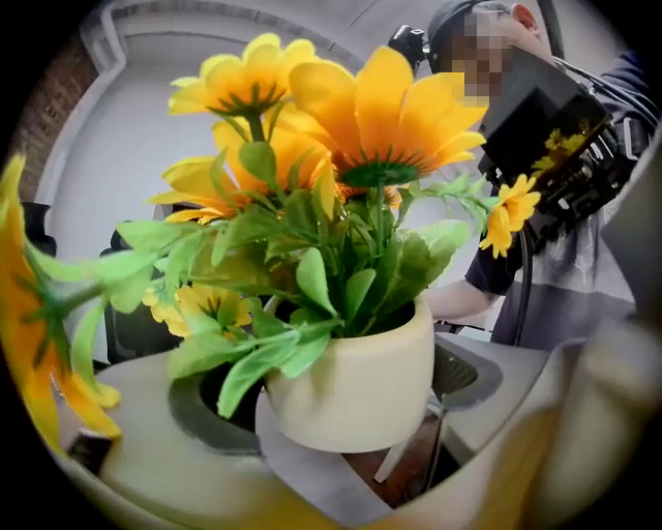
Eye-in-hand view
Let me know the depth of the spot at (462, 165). 1.52 meters
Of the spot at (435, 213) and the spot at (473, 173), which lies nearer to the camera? the spot at (473, 173)
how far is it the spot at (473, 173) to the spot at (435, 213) 0.95 meters
